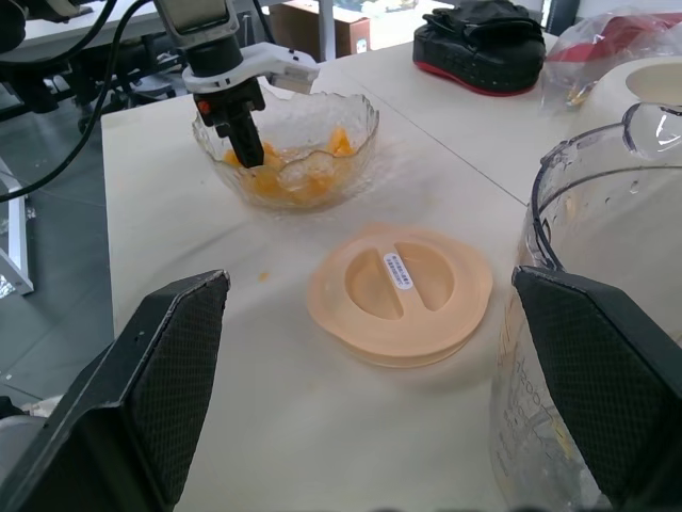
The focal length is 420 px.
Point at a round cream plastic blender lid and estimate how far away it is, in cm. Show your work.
Position in the image: (401, 292)
Opposite edges: (322, 264), (475, 326)
Size in pixels = √((475 − 322)² + (326 − 264)²) = 165 px
Real size ≈ 12.4 cm
Distance = focal length × real size / size in pixels = 420 × 12.4 / 165 = 31.6 cm
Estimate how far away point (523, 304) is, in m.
0.095
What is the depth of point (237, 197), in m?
0.455
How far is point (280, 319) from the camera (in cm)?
33.1
